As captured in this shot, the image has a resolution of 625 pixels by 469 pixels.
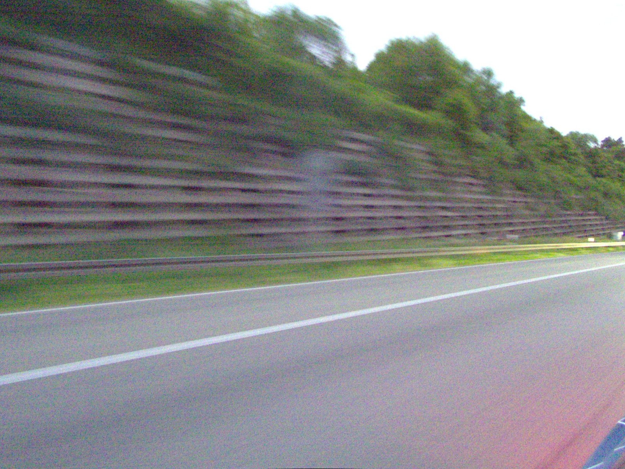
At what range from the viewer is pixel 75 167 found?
1204 centimetres

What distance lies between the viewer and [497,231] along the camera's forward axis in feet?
95.1

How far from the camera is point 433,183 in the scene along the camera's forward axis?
2485 centimetres

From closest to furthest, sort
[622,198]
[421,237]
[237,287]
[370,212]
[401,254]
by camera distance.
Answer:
[237,287] → [401,254] → [370,212] → [421,237] → [622,198]

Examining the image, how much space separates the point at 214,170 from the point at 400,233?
11.1 meters

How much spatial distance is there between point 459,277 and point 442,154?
1549cm

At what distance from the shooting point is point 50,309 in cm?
719

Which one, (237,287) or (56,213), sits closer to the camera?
(237,287)

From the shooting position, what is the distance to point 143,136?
13.8 meters

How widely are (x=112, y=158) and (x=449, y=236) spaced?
19727 mm

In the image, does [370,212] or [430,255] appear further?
[370,212]

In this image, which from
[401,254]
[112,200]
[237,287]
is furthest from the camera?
[401,254]

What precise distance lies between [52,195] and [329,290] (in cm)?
863

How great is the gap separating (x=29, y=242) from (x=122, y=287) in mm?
4329

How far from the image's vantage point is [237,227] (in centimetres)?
1510

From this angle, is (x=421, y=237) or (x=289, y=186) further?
(x=421, y=237)

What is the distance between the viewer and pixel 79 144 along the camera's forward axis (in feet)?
39.8

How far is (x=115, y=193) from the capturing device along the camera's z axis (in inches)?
494

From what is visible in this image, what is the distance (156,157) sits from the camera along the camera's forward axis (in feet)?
44.0

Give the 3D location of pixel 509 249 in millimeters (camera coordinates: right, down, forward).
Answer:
(11340, 860, 22192)

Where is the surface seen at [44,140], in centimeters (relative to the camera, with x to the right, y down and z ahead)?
(-799, -269, 1168)

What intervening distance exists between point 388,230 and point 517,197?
59.4 ft

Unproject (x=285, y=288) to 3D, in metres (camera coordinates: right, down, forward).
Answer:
(-0.70, 1.33, 10.00)
